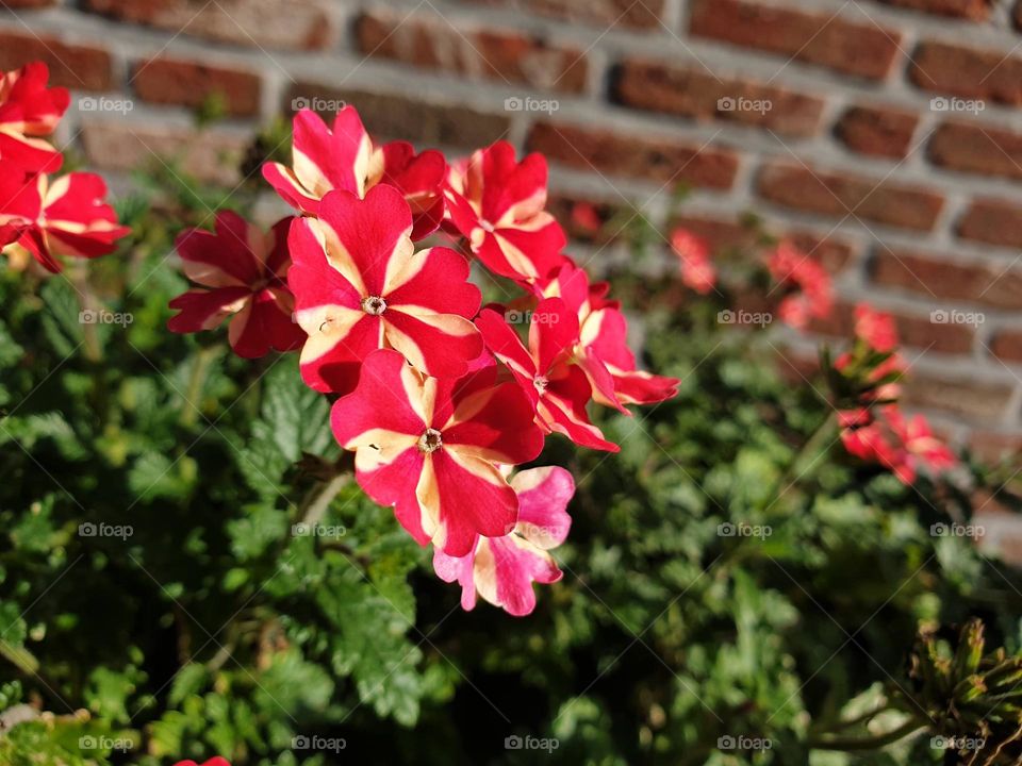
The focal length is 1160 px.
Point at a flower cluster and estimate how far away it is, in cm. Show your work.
Position in the image: (430, 336)
Edges: (294, 123), (566, 532)
Apparent size = √((566 − 294)² + (532 − 123)²) = 491 px
True size ≈ 5.2 cm
Depth = focal length × true size / apparent size = 1160 × 5.2 / 491 = 12.3 cm
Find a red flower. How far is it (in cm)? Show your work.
Position in the image: (437, 447)
Edges: (358, 383), (517, 511)
Apparent size = √((517 − 358)² + (511 − 383)²) = 204 px
True size ≈ 2.1 cm
Depth = focal length × true size / apparent size = 1160 × 2.1 / 204 = 11.9 cm
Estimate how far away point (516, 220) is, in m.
0.140
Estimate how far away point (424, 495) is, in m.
0.119
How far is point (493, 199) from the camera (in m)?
0.139
